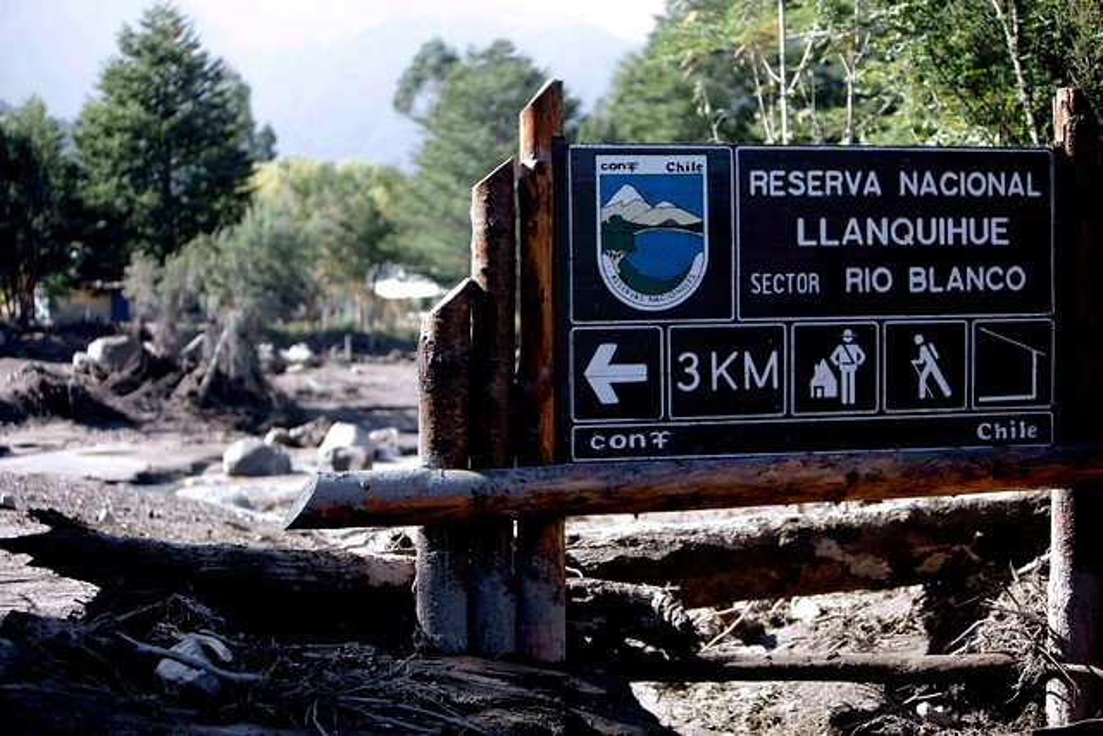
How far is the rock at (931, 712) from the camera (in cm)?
674.6
